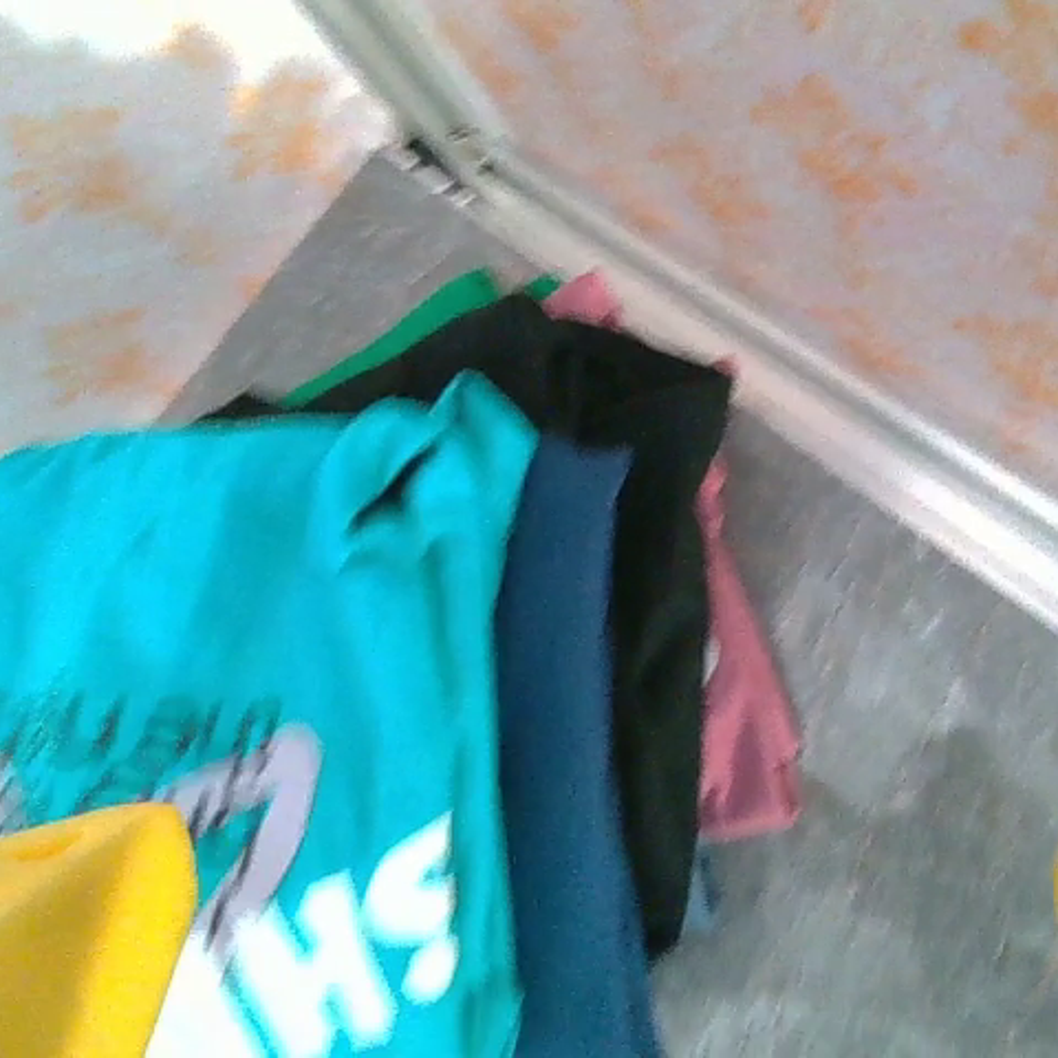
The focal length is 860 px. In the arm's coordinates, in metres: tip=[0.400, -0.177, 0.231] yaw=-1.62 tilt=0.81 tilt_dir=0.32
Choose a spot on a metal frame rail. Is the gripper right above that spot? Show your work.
Metal frame rail: pixel (834, 419)
Going straight down, the gripper lands at: (857, 798)
Offset right in the picture: about 0.000 m
Offset up in the picture: about 0.147 m
Picture right, in the arm's axes = (cos(yaw), sin(yaw)) = (cos(-1.62), sin(-1.62)) = (-0.049, -0.999)
Picture up, in the arm's axes = (-sin(yaw), cos(yaw)) = (0.999, -0.049)
Move = offset right * picture right + offset up * picture up = 0.000 * (-0.049, -0.999) + 0.147 * (0.999, -0.049) = (0.147, -0.007) m
Goal = tip + move = (0.400, -0.177) + (0.147, -0.007) = (0.547, -0.184) m
Distance to move = sqrt(0.147^2 + (-0.007)^2) = 0.147 m
Lined up (within 0.02 m)? 0.147 >= 0.02, so no
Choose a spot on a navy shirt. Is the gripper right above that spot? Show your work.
Navy shirt: pixel (569, 752)
Going straight down, the gripper lands at: (857, 798)
Offset right in the picture: about -0.051 m
Offset up in the picture: about 0.014 m
Picture right, in the arm's axes = (cos(yaw), sin(yaw)) = (cos(-1.62), sin(-1.62)) = (-0.049, -0.999)
Picture up, in the arm's axes = (-sin(yaw), cos(yaw)) = (0.999, -0.049)
Move = offset right * picture right + offset up * picture up = -0.051 * (-0.049, -0.999) + 0.014 * (0.999, -0.049) = (0.016, 0.050) m
Goal = tip + move = (0.400, -0.177) + (0.016, 0.050) = (0.416, -0.127) m
Distance to move = sqrt(0.016^2 + 0.050^2) = 0.052 m
Lined up (within 0.02 m)? 0.052 >= 0.02, so no
